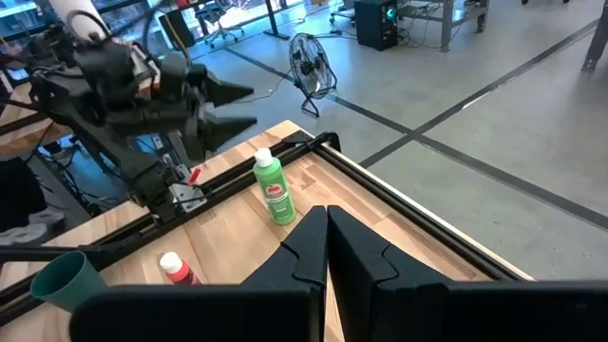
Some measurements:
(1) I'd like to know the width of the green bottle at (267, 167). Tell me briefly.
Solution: Something like 0.045 metres.
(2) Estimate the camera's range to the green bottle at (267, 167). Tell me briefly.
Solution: Roughly 0.543 metres from the viewpoint.
